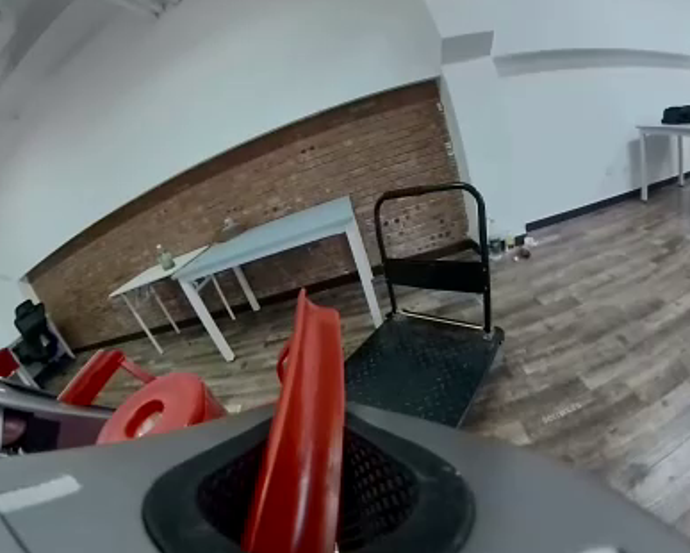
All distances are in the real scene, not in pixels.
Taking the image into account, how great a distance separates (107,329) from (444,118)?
417.6 centimetres

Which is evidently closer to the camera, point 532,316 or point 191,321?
point 532,316

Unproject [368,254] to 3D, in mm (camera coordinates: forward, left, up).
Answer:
(2223, -195, 185)

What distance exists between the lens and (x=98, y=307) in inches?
95.60

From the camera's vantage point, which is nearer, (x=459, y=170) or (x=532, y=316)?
(x=532, y=316)

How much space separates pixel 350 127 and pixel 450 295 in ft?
4.560

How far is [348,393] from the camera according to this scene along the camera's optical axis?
1.043 meters

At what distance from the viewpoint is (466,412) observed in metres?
0.820

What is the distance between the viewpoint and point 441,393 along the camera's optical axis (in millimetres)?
913

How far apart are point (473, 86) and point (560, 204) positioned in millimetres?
1289

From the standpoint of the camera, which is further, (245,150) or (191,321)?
(191,321)

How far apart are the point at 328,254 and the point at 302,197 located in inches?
20.45

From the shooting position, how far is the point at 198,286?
1.919m

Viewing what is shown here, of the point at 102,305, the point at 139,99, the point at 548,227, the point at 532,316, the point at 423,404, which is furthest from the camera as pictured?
the point at 102,305

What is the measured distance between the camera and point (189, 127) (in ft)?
5.471

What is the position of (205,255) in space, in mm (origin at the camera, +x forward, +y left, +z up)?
(1667, 941, 139)

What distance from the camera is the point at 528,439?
0.780m

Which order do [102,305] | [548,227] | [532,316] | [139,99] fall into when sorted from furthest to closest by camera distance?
1. [102,305]
2. [548,227]
3. [139,99]
4. [532,316]

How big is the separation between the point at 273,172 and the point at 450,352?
5.698ft

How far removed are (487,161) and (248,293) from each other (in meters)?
2.207

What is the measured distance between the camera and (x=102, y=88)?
1.445 m

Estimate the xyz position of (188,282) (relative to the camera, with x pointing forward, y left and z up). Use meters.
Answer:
(1.492, 0.968, -0.042)

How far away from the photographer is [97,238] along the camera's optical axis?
6.886 feet
